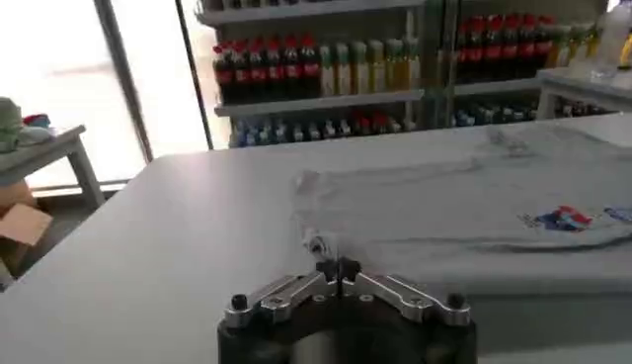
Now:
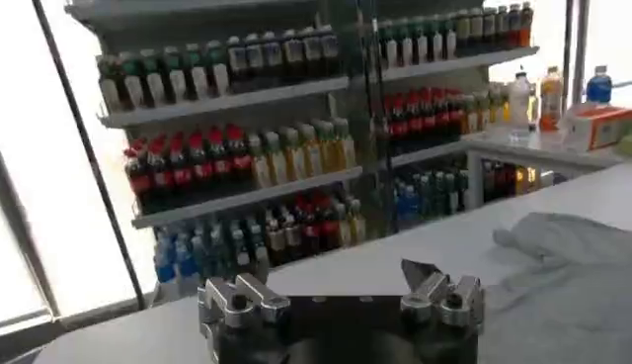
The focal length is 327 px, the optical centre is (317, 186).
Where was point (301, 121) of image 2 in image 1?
[372, 36]
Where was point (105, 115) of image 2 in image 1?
[200, 11]
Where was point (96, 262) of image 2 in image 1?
[185, 146]
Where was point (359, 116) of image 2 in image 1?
[431, 37]
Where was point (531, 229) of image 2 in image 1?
[540, 143]
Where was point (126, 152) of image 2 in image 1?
[215, 49]
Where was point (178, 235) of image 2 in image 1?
[249, 130]
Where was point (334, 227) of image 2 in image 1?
hidden
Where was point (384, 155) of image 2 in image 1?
[448, 81]
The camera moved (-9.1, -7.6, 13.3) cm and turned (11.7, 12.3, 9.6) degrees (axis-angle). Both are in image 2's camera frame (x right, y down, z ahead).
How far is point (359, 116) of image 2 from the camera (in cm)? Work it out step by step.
Match in image 1: (431, 37)
Lens distortion: small
Corrected for the turn = (431, 37) rotated by (-11.7, -12.3, -9.6) degrees = (334, 107)
Shift in x = 334 - 359 = -25 px
Pixels from centre = 334 - 317 = 17 px
Depth = (focal length · move right - pixels from centre · move ahead) / shift = (327 · (-9.1) - 17 · 13.3) / (-25) = (-2975.7 - 226.1) / (-25) = -3201.8 / (-25) = 128.1 cm
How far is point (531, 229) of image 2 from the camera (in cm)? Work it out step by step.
Match in image 1: (540, 143)
Lens distortion: small
Corrected for the turn = (540, 143) rotated by (-11.7, -12.3, -9.6) degrees = (443, 184)
Shift in x = 443 - 531 = -88 px
Pixels from centre = 443 - 317 = 126 px
Depth = (focal length · move right - pixels from centre · move ahead) / shift = (327 · (-9.1) - 126 · 13.3) / (-88) = (-2975.7 - 1675.8) / (-88) = -4651.5 / (-88) = 52.9 cm
